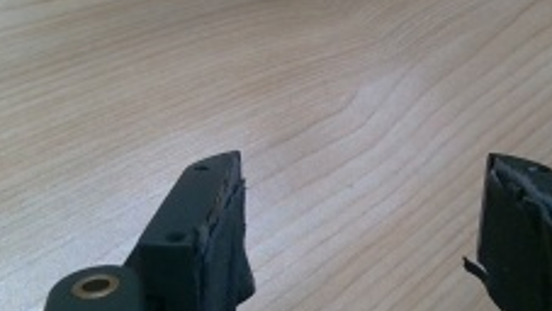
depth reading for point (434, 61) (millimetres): 230
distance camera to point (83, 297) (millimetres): 70
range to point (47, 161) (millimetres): 167
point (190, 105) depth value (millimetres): 189
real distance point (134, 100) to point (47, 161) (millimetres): 35
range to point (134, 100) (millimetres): 185
